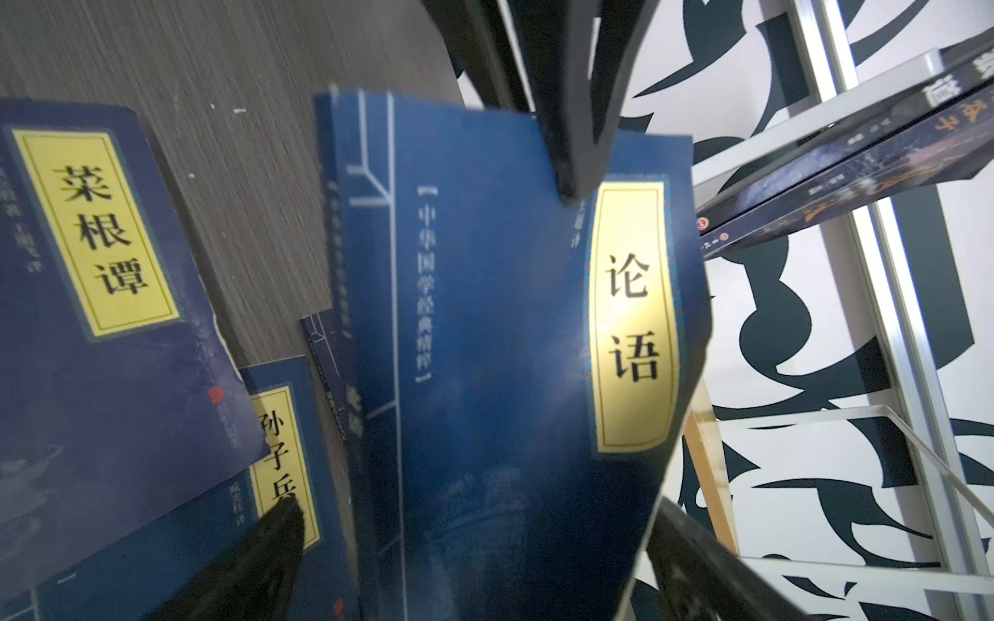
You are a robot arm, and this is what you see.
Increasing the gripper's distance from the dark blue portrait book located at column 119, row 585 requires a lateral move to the right.
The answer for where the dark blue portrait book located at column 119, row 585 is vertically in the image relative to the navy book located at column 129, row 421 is down.
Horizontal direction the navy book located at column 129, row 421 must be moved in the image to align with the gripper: right.
